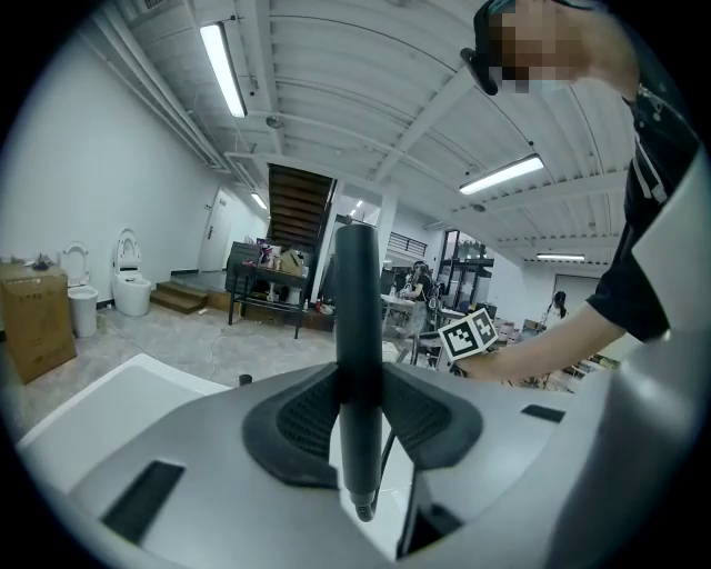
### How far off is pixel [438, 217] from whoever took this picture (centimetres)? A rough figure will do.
Approximately 316 centimetres.

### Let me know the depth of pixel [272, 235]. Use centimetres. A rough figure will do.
Somewhere near 406 centimetres.

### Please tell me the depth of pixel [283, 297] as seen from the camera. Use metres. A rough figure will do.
Its depth is about 2.71 metres.

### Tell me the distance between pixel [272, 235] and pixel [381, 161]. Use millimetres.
~3221 millimetres

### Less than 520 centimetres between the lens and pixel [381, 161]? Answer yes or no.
yes

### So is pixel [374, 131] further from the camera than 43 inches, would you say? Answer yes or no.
yes

